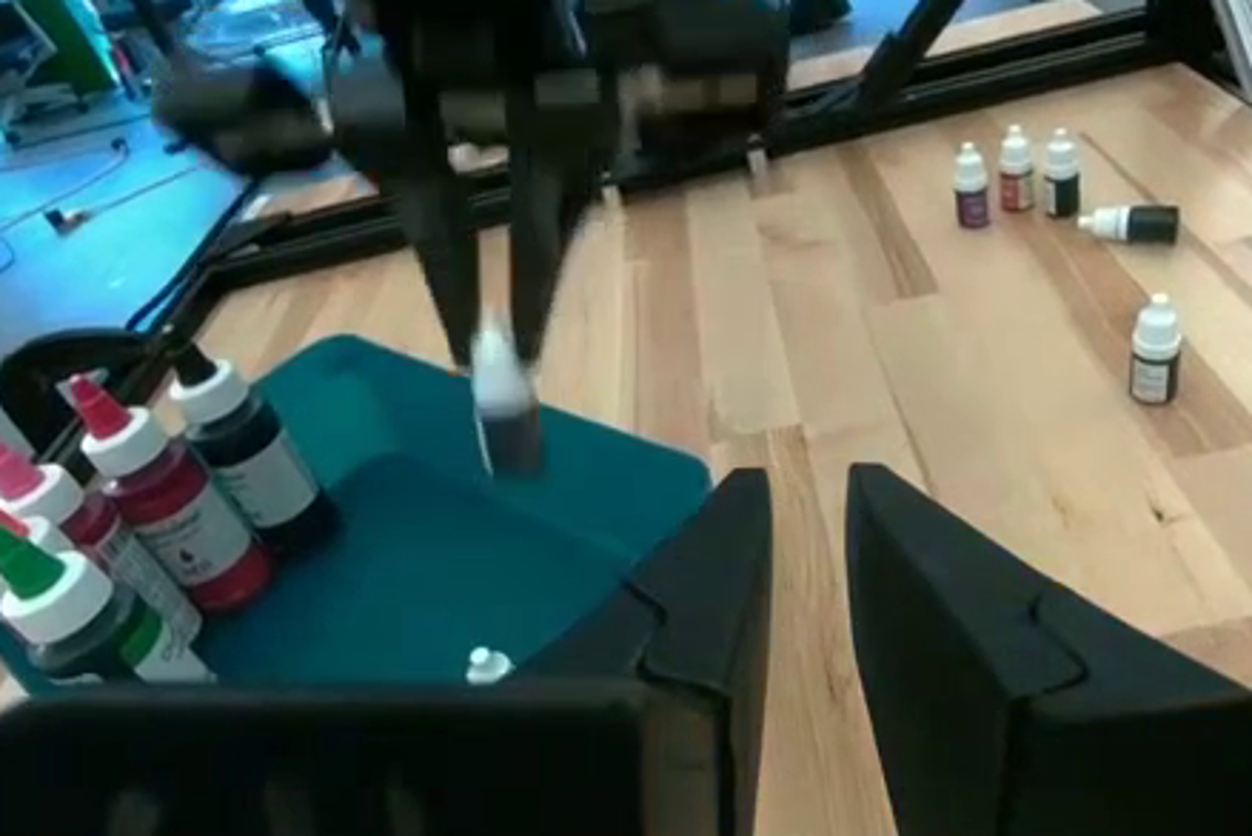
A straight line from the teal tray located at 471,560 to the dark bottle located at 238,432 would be 11.1 cm long.
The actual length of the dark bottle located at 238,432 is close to 10.2 cm.
